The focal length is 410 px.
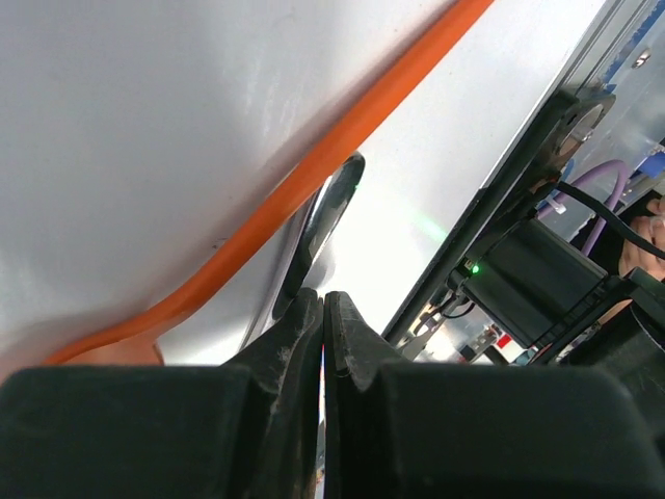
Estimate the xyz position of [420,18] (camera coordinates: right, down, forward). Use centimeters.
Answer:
(2.0, -5.0, 8.9)

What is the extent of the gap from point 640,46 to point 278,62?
0.211m

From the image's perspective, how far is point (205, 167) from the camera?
0.079 metres

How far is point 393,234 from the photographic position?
0.170 meters

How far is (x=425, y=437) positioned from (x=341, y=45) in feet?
0.243

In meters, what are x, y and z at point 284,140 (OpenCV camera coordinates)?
(-0.010, -0.023, 0.088)

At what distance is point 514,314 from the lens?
22.2 centimetres

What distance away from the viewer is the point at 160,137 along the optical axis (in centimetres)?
6.9

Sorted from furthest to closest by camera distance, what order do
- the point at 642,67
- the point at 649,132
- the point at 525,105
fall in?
the point at 649,132 > the point at 642,67 > the point at 525,105

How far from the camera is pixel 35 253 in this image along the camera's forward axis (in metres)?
0.068

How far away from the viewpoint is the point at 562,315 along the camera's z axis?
0.213 meters

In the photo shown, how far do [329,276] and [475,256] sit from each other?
0.113m

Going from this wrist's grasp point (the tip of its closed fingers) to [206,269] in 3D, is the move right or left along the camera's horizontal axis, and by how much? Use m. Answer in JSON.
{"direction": "left", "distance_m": 0.027}

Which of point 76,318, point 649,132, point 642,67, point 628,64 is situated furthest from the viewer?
point 649,132

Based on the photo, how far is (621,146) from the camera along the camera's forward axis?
14.36 inches

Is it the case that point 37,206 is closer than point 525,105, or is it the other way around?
point 37,206

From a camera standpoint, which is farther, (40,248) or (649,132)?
(649,132)

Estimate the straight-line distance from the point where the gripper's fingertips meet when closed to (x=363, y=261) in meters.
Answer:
0.028

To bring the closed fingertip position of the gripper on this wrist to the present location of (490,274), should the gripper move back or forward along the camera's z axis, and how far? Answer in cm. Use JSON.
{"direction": "forward", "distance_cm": 7.8}

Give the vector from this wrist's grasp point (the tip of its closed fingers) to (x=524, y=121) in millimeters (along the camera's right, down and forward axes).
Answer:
(88, -73, 28)

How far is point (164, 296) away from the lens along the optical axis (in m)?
0.098

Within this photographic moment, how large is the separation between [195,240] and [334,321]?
4.1cm

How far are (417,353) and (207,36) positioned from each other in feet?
1.338

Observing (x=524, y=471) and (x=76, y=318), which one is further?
(x=76, y=318)

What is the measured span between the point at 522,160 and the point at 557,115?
25 mm

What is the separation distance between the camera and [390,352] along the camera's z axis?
87mm

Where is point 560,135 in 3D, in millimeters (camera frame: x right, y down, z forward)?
(119, -57, 209)
